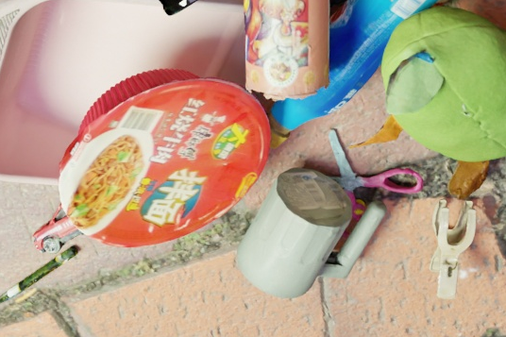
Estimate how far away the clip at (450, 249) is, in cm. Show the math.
Opposite edges: (446, 200), (440, 298)
Physical size ~ 9.8 cm
Apparent size = sqrt((446 - 440)**2 + (298 - 200)**2) = 98 px
Focal length ~ 870 px
Distance from the camera = focal length * physical size / apparent size = 870 * 9.8 / 98 = 87.0 cm
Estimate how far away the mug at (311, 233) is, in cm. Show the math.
Opposite edges: (335, 180), (268, 294)
Physical size ~ 12.9 cm
Apparent size = sqrt((335 - 268)**2 + (294 - 180)**2) = 132 px
Distance from the camera = focal length * physical size / apparent size = 870 * 12.9 / 132 = 85.0 cm
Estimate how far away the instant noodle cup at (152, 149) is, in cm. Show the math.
Opposite edges: (61, 161), (267, 160)
Physical size ~ 18.1 cm
Apparent size = sqrt((267 - 61)**2 + (161 - 160)**2) = 206 px
Distance from the camera = focal length * physical size / apparent size = 870 * 18.1 / 206 = 76.4 cm
